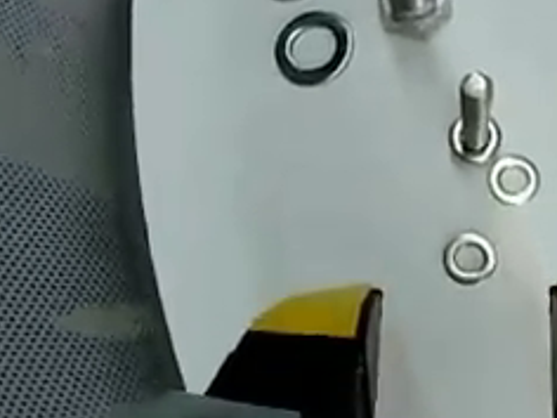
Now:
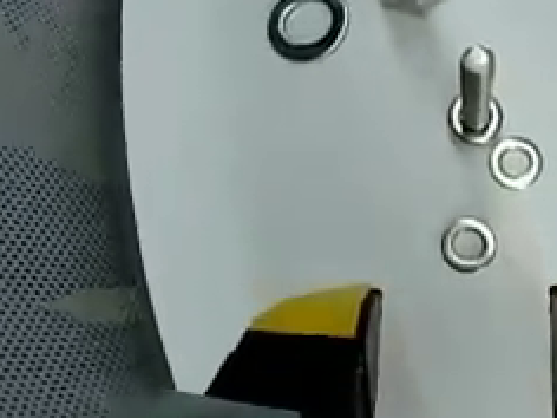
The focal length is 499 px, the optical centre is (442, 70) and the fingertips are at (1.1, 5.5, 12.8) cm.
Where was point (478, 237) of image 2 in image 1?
[479, 250]
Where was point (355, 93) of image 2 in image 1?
[358, 114]
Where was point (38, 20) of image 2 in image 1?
[45, 37]
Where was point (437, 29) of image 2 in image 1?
[438, 52]
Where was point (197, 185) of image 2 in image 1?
[206, 202]
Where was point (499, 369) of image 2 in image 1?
[498, 375]
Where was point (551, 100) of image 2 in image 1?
[547, 119]
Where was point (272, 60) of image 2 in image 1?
[279, 83]
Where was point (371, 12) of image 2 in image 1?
[374, 37]
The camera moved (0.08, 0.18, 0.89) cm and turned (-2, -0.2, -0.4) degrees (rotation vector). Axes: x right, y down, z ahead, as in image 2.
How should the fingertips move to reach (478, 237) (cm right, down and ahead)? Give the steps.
Same point in image 1: (479, 250)
Lens distortion: small
With the camera's turn undone = (479, 250) rotated by (2, 0.2, 0.4) degrees = (479, 231)
Parallax in y = 231 − 237 = -6 px, too small to triangulate
Depth ≈ 16.8 cm
Right of the camera ≈ 1.3 cm
Down from the camera ≈ 5.8 cm
From the fingertips = (right, down, depth) − fingertips = (1.3, 5.8, 16.8) − (1.1, 5.5, 12.8) = (0.2, 0.3, 4.0) cm
If I closed now, would that point be between the fingertips? no
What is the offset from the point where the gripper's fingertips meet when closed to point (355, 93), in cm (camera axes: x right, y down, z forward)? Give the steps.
Same point in image 1: (358, 114)
Lens distortion: small
With the camera's turn undone = (358, 114) rotated by (2, 0.2, 0.4) degrees = (360, 96)
Parallax in x = 360 − 355 = 5 px, too small to triangulate
Depth ≈ 19.0 cm
Right of the camera = (x − centre x) × depth / focal length = (355 − 442) × 19.0 / 499 = -3.3 cm
Down from the camera = (y − centre y) × depth / focal length = (93 − 70) × 19.0 / 499 = 0.9 cm
From the fingertips = (right, down, depth) − fingertips = (-3.3, 0.9, 19.0) − (1.1, 5.5, 12.8) = (-4.4, -4.6, 6.2) cm
If I closed now, would that point be between the fingertips? no
